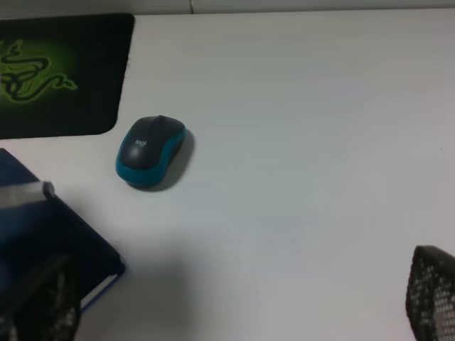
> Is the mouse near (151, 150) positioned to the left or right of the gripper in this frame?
left
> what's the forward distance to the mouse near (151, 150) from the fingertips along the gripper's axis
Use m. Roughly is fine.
about 0.31 meters
